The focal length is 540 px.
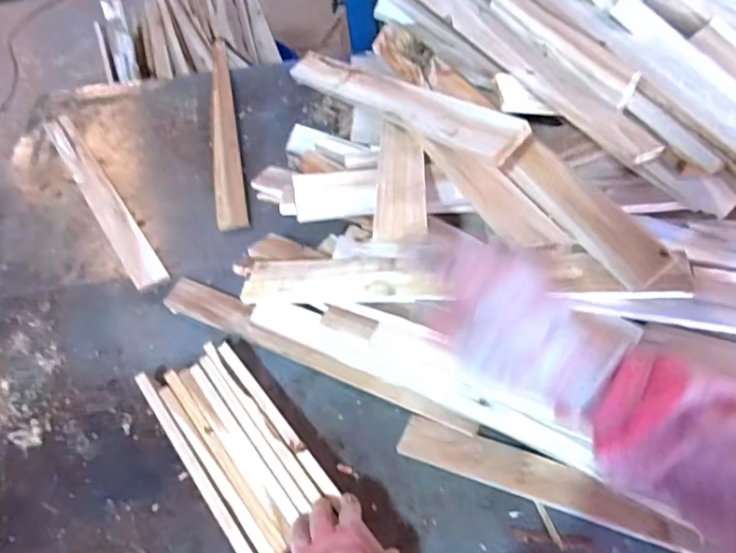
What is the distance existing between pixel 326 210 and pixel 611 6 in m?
0.404

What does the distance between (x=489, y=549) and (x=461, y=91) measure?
532mm

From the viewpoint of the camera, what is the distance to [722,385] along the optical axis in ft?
1.032

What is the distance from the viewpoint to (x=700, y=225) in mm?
603

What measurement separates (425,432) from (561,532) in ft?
0.608

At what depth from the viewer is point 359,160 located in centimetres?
62.2

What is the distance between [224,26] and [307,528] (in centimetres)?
134.5

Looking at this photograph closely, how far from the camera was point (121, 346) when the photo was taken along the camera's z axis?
0.797 m

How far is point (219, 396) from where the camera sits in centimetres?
68.4

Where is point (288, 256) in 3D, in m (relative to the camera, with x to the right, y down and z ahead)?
(-0.114, -0.029, 0.770)

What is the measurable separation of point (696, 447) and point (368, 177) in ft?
1.281

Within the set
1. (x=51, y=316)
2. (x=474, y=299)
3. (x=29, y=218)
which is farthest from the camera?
(x=29, y=218)

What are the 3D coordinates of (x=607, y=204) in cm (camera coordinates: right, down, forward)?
(23.3, -7.1, 51.4)

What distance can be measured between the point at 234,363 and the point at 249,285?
0.139 m

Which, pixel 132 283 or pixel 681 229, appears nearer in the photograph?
pixel 681 229

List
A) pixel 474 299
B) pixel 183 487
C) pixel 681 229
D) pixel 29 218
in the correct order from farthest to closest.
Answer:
pixel 29 218 → pixel 183 487 → pixel 681 229 → pixel 474 299

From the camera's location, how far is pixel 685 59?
578mm

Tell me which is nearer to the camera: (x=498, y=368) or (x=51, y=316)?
(x=498, y=368)

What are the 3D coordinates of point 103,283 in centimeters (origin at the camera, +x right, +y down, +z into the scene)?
(-41.9, 1.0, 85.9)

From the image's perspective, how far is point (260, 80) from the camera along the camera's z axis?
111.1 centimetres

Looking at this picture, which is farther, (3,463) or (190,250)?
(190,250)

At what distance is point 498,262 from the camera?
0.358 meters

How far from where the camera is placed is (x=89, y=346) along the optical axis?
0.801 m
